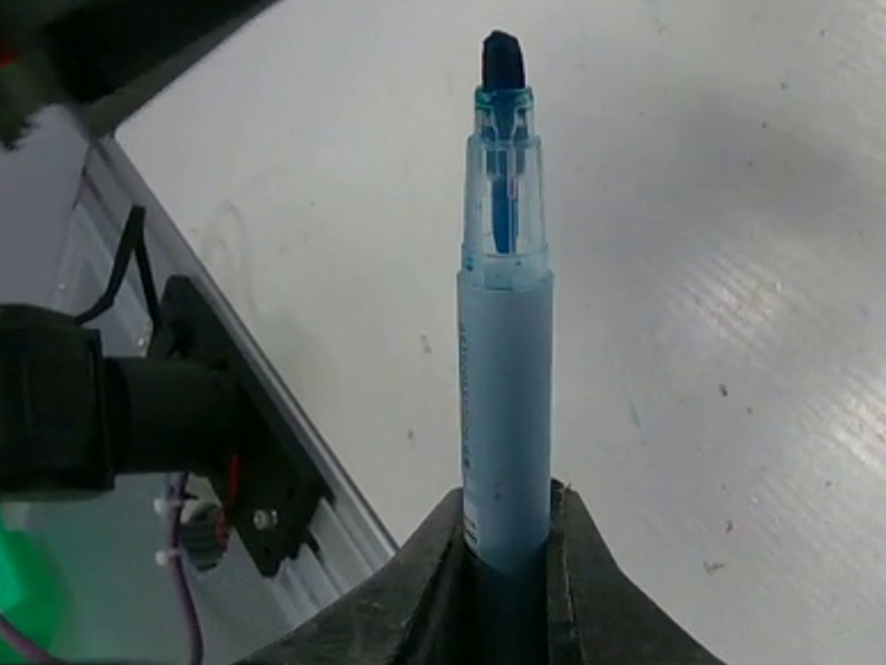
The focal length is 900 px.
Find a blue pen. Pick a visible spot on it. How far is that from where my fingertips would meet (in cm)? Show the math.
Where the fingertips would meet: pixel (513, 509), depth ≈ 14.9 cm
Blue pen: pixel (505, 282), depth ≈ 10.0 cm
Forward = object depth − fingertip depth = 10.0 − 14.9 = -4.9 cm
Right of the fingertips ≈ 0.1 cm
Down from the fingertips ≈ -3.1 cm
Distance = √(forward² + right² + down²) = √((-4.9)² + 0.1² + (-3.1)²) = 5.8 cm
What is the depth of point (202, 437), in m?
0.471
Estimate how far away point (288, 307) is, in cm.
47.0
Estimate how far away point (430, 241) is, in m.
0.384
